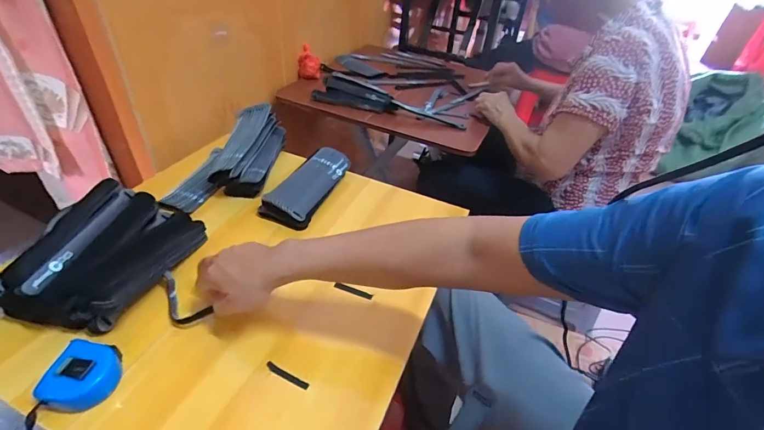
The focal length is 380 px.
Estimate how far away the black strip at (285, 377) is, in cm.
47.0
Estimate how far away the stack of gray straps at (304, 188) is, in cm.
73.0
